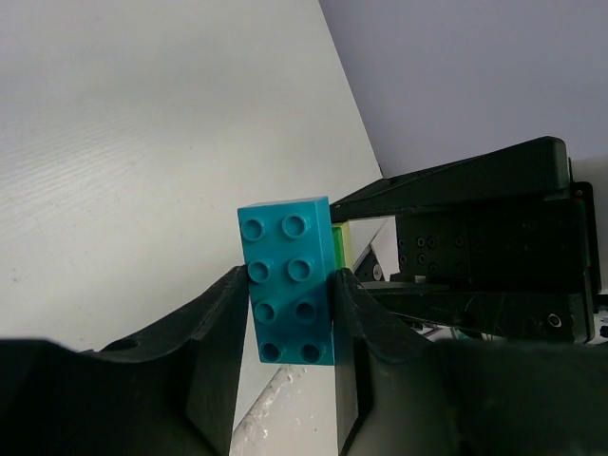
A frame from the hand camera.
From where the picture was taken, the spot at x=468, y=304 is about 16.7 centimetres away.
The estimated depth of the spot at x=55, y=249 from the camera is 29.4 centimetres.
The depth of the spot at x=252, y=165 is 47.2 centimetres.
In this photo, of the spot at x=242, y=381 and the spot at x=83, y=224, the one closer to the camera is the spot at x=83, y=224.
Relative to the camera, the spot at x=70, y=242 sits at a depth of 30.3 centimetres.
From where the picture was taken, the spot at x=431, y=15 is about 60.1 centimetres away.
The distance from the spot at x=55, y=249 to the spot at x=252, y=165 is 24.4 centimetres.
